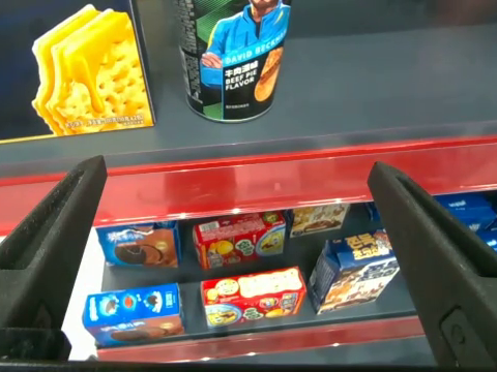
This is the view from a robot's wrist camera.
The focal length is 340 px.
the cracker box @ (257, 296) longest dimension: 0.142 m
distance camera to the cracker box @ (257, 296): 0.466 m
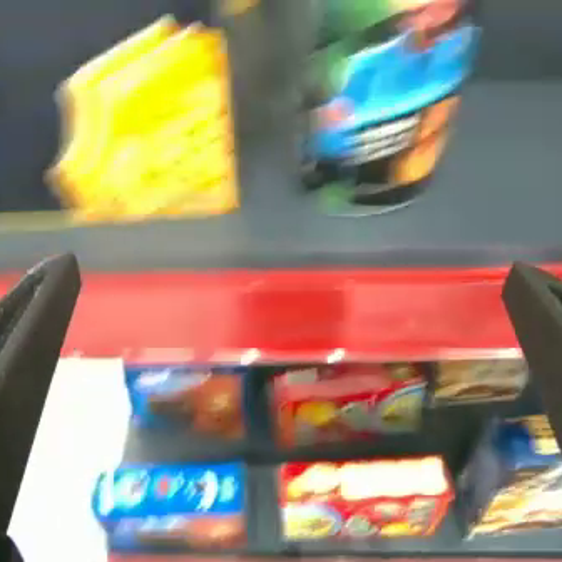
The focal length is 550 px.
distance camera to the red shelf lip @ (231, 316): 0.232 m
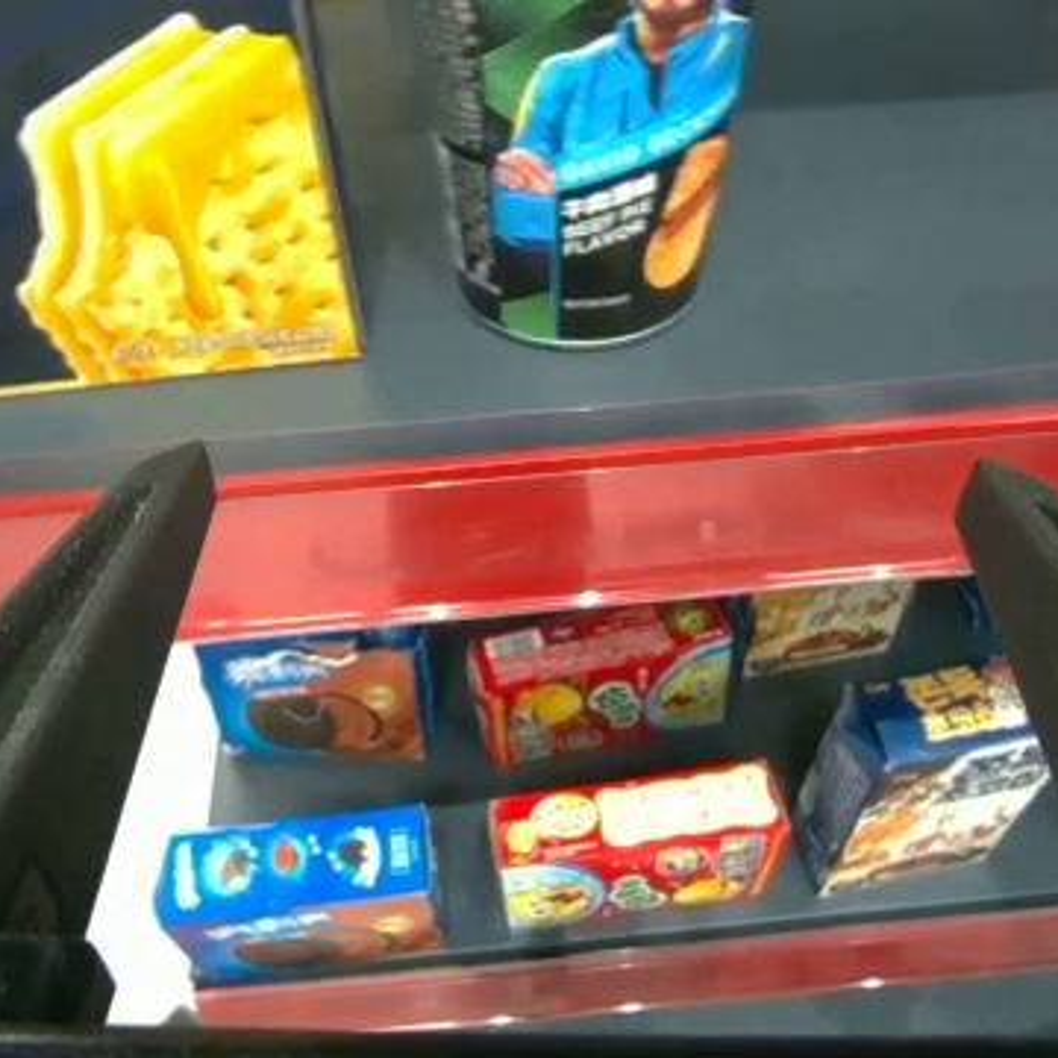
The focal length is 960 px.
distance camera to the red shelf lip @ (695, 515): 0.226 m
